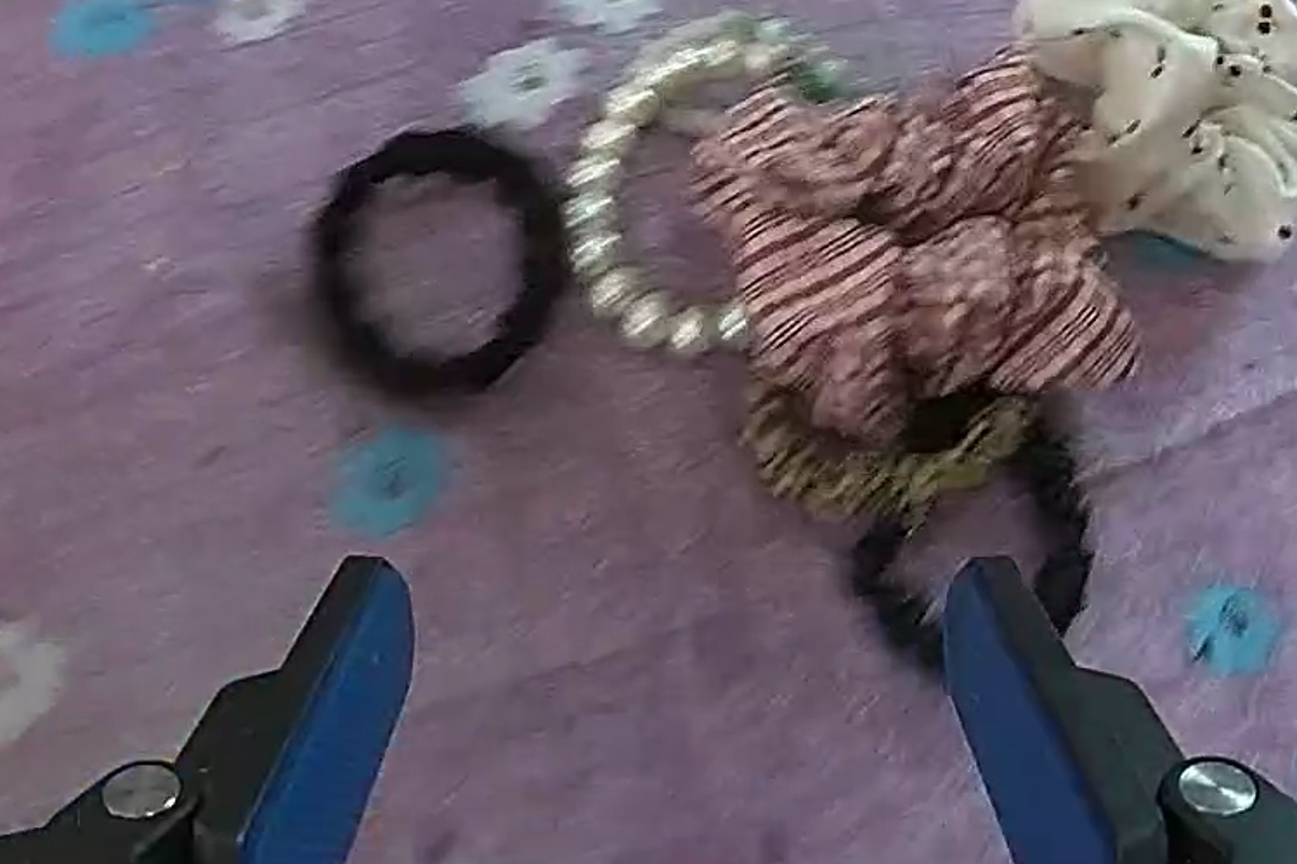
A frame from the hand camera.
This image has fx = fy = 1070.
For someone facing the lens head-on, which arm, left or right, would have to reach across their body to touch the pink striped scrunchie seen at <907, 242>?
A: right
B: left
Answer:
A
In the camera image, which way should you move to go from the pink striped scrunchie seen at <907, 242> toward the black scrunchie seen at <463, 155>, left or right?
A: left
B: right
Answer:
A
